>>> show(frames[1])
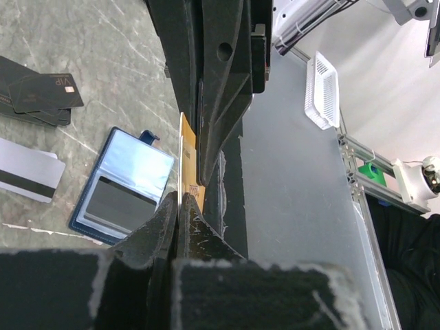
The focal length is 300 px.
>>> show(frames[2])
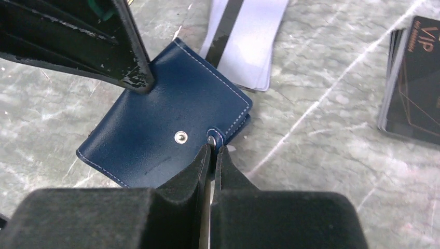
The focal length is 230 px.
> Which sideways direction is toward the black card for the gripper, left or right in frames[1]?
Left
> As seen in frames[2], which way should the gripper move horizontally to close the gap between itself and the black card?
Right
